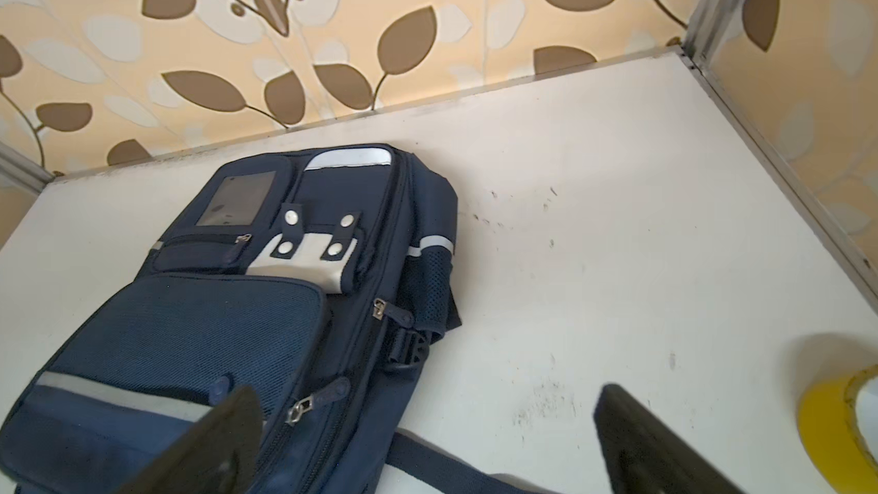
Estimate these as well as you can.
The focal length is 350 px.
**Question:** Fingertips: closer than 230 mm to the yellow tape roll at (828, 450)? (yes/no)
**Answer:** No

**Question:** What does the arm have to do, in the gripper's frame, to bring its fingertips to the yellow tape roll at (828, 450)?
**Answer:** Right: 285 mm, down: 162 mm and forward: 88 mm

